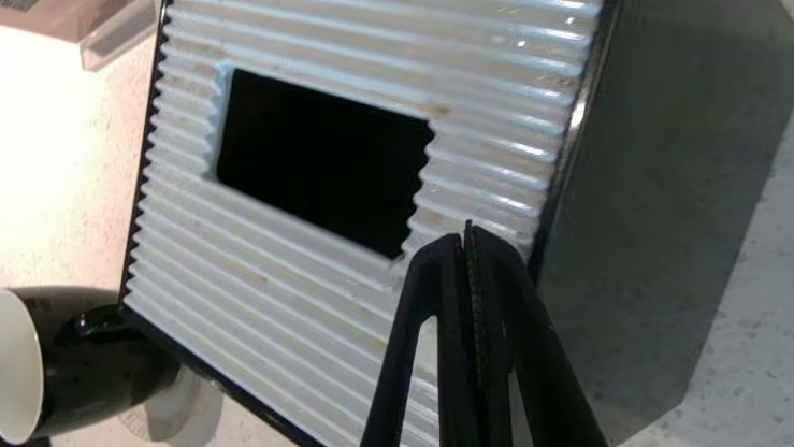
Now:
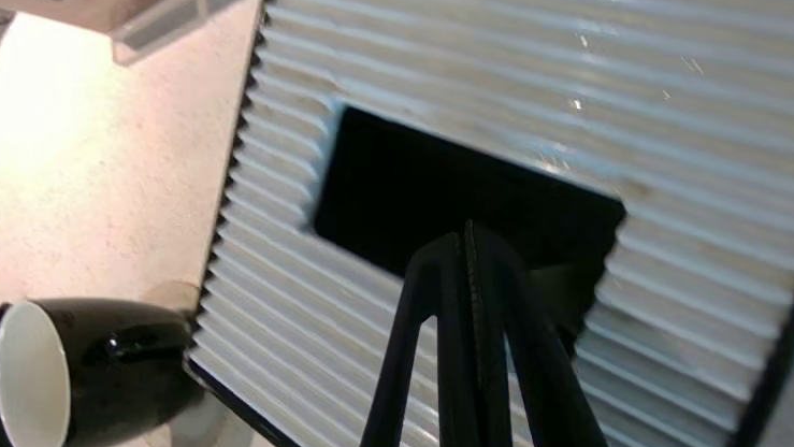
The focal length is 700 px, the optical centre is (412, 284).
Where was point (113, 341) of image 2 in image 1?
[82, 321]
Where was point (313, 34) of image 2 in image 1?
[204, 9]
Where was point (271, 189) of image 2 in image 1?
[180, 146]
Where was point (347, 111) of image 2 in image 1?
[235, 72]
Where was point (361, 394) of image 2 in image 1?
[255, 312]
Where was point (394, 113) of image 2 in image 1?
[267, 69]
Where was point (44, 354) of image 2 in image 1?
[20, 338]
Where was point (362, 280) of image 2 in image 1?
[259, 219]
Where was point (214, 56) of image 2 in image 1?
hidden
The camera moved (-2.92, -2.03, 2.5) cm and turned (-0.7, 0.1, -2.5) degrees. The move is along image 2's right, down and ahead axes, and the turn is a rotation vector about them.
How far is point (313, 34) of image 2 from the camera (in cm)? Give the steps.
Match in image 1: (204, 9)
Lens distortion: small
With the camera's turn undone = (204, 9) rotated by (0.7, -0.1, 2.5) degrees = (214, -10)
Parallax in x = 214 - 313 = -99 px
Pixels from centre = 214 - 412 = -198 px
Depth = (focal length * move right - pixels from centre * move ahead) / parallax = (700 * (-2.92) - (-198) * 2.5) / (-99) = (-2044 - (-495)) / (-99) = -1549 / (-99) = 15.6 cm
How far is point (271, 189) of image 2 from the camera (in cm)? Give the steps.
Match in image 1: (180, 146)
Lens distortion: small
With the camera's turn undone = (180, 146) rotated by (0.7, -0.1, 2.5) degrees = (184, 127)
Parallax in x = 184 - 271 = -87 px
Pixels from centre = 184 - 412 = -228 px
Depth = (focal length * move right - pixels from centre * move ahead) / parallax = (700 * (-2.92) - (-228) * 2.5) / (-87) = (-2044 - (-570)) / (-87) = -1474 / (-87) = 16.9 cm
